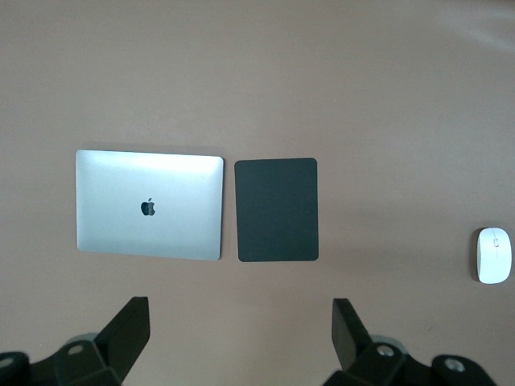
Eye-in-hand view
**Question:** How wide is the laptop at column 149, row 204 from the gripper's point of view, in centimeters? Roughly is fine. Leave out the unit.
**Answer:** 21

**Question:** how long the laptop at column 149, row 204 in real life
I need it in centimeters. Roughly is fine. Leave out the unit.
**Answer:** 30

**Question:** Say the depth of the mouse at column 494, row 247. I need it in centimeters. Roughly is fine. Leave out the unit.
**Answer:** 59

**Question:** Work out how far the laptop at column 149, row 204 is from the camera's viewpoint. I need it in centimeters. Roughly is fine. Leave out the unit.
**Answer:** 63

